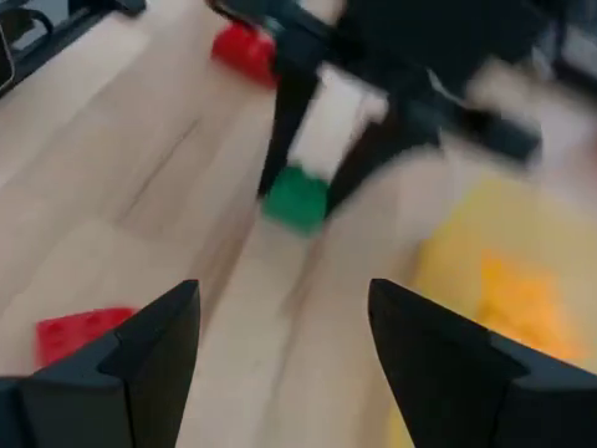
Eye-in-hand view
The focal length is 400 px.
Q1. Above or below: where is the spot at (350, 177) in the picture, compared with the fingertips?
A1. Above.

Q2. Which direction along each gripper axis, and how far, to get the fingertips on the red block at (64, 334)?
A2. Left: 88 mm, down: 47 mm, forward: 48 mm.

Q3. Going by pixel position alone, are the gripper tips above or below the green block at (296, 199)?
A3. Below.

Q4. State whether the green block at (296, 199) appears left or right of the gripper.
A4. Right.

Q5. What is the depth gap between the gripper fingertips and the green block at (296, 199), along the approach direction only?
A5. ~114 mm.

